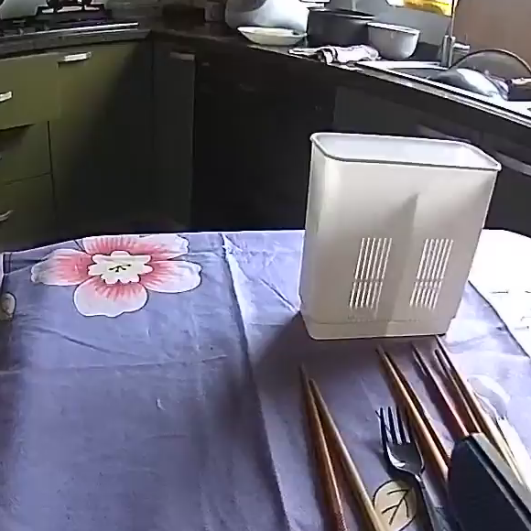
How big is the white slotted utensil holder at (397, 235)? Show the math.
Real size ≈ 16.6 cm
Opposite edges: (389, 337), (406, 137)
Apparent size = √((406 - 389)² + (337 - 137)²) = 201 px
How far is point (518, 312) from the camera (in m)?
0.503
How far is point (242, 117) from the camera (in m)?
1.591
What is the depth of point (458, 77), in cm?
121.9
